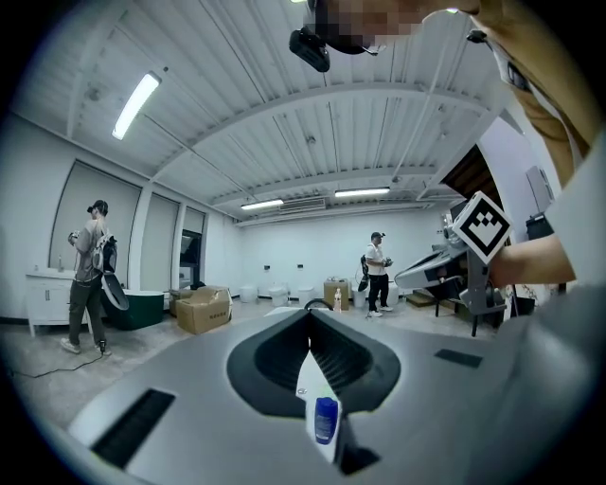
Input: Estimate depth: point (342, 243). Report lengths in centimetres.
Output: Approximately 397 centimetres.
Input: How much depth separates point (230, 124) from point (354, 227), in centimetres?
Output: Approximately 262 centimetres.
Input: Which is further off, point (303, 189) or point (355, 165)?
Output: Point (303, 189).
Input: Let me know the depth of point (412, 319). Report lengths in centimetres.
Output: Approximately 200 centimetres.
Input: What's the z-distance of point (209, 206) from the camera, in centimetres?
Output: Approximately 336 centimetres.
